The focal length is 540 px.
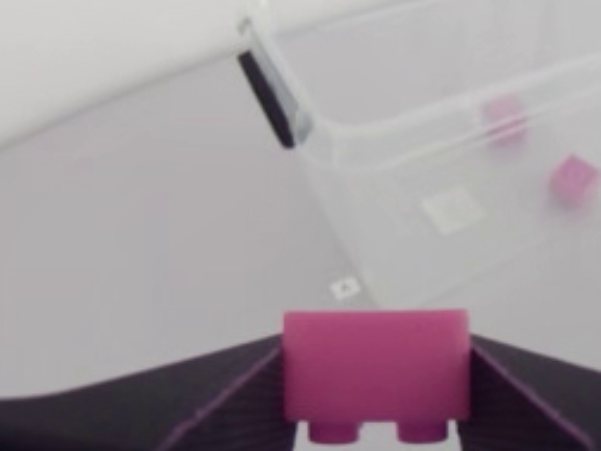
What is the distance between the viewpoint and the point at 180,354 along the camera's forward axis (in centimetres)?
36.9

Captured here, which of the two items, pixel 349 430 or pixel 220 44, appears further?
pixel 220 44

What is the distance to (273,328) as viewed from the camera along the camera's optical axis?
0.37 m

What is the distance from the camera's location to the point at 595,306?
32.9cm

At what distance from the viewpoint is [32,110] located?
593 mm

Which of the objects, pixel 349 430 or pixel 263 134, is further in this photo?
pixel 263 134

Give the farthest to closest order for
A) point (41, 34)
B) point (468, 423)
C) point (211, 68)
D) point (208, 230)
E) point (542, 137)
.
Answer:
point (211, 68) > point (41, 34) > point (208, 230) > point (542, 137) > point (468, 423)

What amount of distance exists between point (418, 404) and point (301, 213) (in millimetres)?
350

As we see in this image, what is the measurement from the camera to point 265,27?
0.33 meters

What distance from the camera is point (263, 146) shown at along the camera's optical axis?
0.50 m

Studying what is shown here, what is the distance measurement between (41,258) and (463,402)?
45.4cm

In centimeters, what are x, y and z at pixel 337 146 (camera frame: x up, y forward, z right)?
(3.2, 21.9, 1.5)

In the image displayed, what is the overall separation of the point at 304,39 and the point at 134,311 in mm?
237

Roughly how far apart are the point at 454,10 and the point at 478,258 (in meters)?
0.19

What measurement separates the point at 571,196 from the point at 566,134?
0.280ft

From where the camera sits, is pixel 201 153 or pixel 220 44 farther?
pixel 220 44

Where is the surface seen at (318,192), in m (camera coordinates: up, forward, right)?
(0.028, 0.449, 0.015)

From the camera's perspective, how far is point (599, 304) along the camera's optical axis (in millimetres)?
329

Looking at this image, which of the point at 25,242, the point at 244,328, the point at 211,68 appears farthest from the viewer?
the point at 211,68

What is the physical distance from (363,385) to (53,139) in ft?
1.94

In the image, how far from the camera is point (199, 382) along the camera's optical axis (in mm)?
70

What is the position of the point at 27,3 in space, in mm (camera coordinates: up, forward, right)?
(236, 507, -309)

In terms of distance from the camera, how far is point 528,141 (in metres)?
0.26
